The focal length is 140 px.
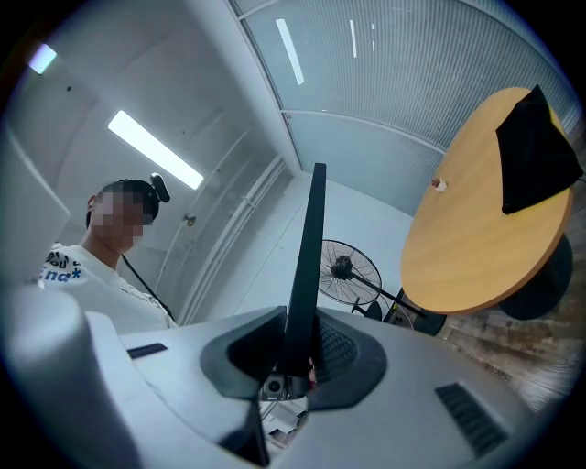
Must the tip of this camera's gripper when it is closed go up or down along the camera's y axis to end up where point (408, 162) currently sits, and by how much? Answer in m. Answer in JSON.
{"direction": "up", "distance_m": 0.798}

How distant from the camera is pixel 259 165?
266.2 cm

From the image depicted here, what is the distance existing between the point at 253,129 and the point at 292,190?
1262 millimetres

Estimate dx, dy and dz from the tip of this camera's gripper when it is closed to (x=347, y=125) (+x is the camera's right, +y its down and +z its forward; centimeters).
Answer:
(54.2, -116.9, 101.2)

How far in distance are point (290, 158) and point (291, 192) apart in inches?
24.58

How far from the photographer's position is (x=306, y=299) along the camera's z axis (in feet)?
0.31

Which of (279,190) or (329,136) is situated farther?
(279,190)

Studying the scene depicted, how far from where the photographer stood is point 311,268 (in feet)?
0.34

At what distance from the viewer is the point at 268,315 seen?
8.3 centimetres

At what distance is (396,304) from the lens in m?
1.63

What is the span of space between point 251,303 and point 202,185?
2071 millimetres

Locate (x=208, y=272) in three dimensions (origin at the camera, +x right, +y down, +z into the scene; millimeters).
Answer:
(-1467, 609, 2102)

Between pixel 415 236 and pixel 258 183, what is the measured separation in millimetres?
2172

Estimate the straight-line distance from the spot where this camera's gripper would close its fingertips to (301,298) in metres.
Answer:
0.02

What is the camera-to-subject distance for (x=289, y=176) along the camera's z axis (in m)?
2.66

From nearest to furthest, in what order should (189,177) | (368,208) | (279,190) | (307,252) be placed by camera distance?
(307,252), (189,177), (368,208), (279,190)

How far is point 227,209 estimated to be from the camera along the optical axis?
2572mm

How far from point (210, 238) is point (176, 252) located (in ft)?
2.35

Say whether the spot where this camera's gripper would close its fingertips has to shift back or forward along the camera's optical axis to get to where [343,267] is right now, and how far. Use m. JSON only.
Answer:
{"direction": "forward", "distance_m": 1.096}

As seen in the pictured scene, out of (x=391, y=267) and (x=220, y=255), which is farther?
(x=220, y=255)

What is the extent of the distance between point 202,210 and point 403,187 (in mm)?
3150

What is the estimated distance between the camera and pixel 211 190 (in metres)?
2.26

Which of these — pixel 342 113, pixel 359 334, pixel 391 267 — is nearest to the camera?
pixel 359 334

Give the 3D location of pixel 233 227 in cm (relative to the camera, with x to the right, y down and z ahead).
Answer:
(-101.5, -15.3, 217.9)

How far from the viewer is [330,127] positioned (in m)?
1.25

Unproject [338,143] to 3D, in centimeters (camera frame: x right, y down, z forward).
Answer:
(51.7, -109.8, 140.0)

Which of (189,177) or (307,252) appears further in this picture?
(189,177)
